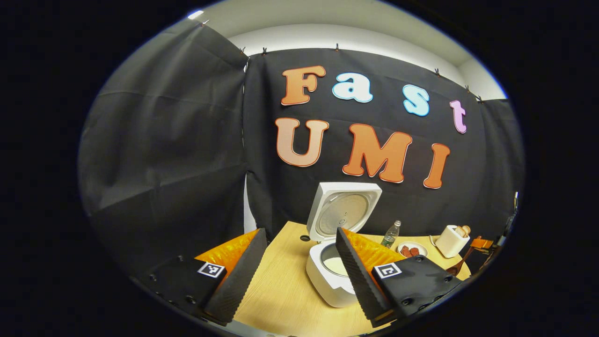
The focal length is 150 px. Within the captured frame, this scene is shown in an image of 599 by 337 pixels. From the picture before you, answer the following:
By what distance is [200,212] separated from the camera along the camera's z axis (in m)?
0.607

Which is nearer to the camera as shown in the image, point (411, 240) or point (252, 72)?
point (411, 240)

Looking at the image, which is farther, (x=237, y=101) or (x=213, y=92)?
(x=237, y=101)

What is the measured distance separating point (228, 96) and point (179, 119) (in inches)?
15.81

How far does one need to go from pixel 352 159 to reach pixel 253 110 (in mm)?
719

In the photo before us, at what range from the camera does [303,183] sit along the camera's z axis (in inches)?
35.13

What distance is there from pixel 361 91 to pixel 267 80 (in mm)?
605

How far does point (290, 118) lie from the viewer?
828 mm

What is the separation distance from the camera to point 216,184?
2.372 ft

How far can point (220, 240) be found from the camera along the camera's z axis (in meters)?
0.763

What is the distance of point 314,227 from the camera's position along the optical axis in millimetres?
418

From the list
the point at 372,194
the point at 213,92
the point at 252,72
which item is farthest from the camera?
the point at 252,72

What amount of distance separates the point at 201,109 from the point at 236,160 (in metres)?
0.429

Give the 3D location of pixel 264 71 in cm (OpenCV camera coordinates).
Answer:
(-24.6, -78.7, 82.1)

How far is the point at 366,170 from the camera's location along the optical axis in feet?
2.442

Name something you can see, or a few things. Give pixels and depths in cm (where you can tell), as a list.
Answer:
- white rice cooker (327, 281): 29.6 cm
- wooden table (281, 290)
- spoon (457, 267)

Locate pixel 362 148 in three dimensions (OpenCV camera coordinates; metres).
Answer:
(0.330, -0.128, 0.727)

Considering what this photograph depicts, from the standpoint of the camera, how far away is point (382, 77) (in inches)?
24.21
